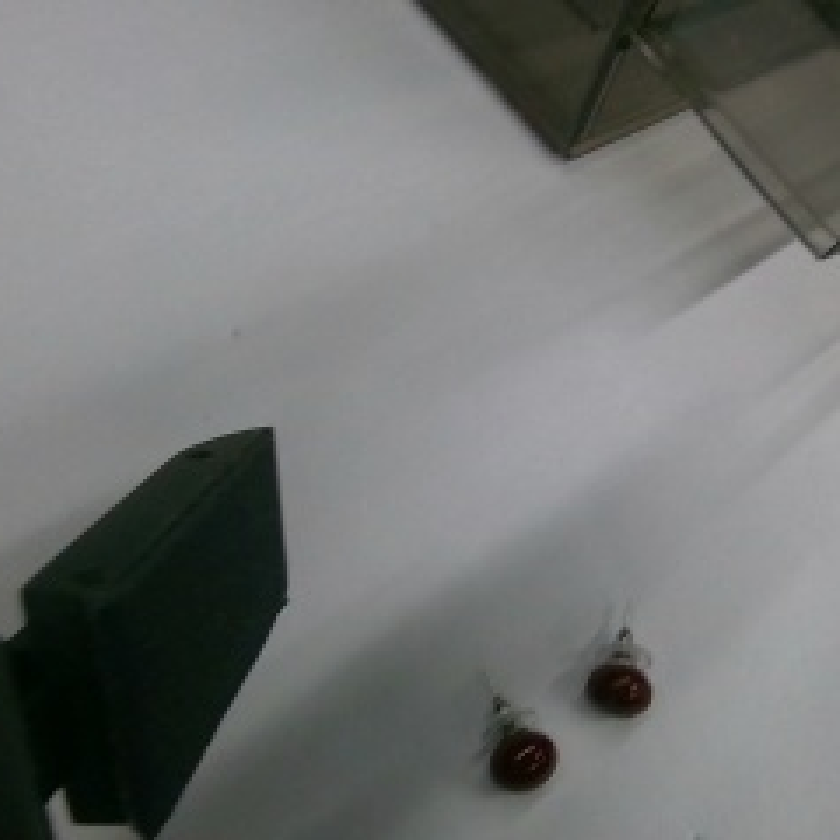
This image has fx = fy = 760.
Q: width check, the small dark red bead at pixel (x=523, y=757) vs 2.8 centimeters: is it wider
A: no
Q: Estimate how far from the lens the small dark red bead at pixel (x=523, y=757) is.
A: Looks like 130 millimeters.
